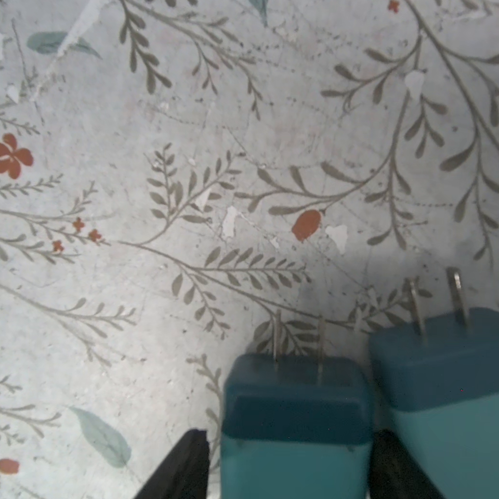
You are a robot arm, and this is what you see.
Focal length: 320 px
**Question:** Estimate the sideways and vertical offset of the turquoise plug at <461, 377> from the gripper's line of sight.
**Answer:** Move 4.3 centimeters right and 2.5 centimeters up to align with the turquoise plug at <461, 377>.

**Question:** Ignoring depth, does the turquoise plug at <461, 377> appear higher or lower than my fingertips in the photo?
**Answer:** In the photo, the turquoise plug at <461, 377> appears higher than the fingertips.

